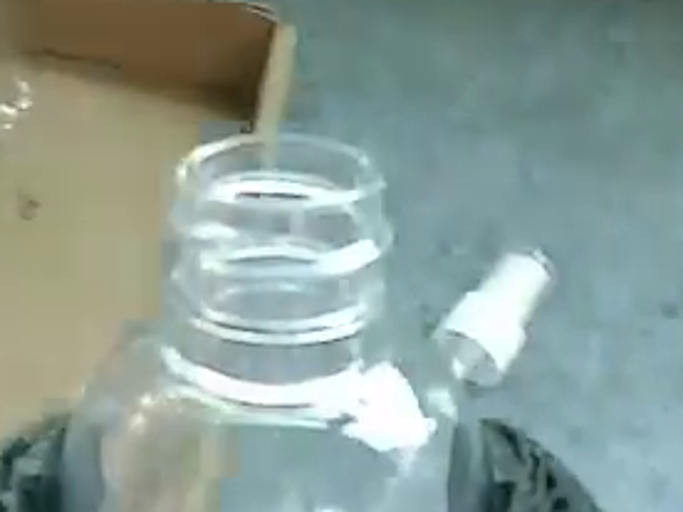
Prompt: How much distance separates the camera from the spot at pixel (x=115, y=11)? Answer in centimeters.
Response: 34.6cm.

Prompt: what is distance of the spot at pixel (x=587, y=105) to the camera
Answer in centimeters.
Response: 38.6cm.

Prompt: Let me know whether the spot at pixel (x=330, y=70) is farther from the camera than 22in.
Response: No.

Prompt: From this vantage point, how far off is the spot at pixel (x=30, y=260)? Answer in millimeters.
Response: 333mm.

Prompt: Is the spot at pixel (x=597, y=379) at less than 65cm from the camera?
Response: Yes.

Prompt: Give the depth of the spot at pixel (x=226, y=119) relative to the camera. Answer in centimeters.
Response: 36.4cm.

